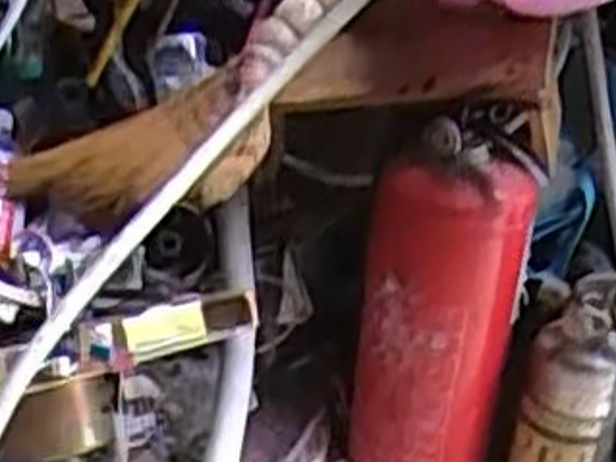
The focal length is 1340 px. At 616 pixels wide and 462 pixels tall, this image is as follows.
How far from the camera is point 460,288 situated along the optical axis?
122.5cm

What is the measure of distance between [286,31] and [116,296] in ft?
1.07

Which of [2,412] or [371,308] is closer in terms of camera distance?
[2,412]

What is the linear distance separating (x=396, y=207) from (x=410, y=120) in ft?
0.31

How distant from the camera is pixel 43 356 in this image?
3.571 ft

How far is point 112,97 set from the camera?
4.680 feet

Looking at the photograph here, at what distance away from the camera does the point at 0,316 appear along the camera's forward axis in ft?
3.75

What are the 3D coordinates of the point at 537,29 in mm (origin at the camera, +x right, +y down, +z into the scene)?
(209, -182, 1241)

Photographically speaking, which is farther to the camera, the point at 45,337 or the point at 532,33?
the point at 532,33

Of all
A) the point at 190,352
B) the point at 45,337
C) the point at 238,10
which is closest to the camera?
the point at 45,337

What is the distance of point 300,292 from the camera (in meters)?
1.39

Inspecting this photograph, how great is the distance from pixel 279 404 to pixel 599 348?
319mm

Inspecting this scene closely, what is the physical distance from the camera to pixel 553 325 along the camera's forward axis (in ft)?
4.17

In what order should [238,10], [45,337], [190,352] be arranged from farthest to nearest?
[238,10] → [190,352] → [45,337]

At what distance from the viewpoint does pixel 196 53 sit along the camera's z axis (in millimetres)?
1382

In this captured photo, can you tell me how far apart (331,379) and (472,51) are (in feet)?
1.22

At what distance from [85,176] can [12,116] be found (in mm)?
167

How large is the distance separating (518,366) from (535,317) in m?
0.05

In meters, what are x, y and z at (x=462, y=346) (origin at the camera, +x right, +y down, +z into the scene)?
(0.143, 0.108, 1.250)

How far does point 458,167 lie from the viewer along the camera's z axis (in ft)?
4.21

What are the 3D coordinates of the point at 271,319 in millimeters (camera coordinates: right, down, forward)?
(-37, 90, 1344)

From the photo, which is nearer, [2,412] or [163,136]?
[2,412]

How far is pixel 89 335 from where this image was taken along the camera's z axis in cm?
111.2
